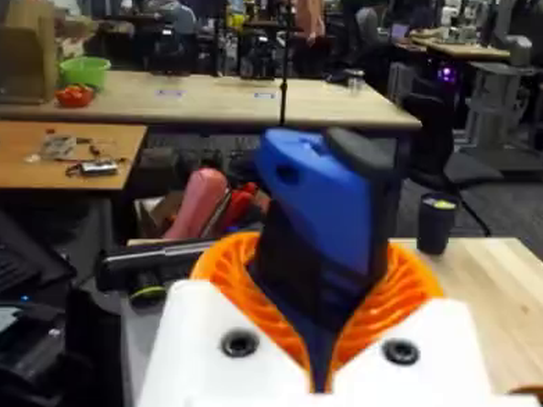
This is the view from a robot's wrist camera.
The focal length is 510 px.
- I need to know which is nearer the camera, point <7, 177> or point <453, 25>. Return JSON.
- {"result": "point <7, 177>"}
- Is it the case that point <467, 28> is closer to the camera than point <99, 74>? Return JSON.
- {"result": false}
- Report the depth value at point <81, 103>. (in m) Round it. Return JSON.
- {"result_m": 2.6}
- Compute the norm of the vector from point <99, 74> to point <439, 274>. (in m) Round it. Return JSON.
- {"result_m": 2.5}
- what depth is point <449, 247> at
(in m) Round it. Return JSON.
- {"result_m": 1.0}
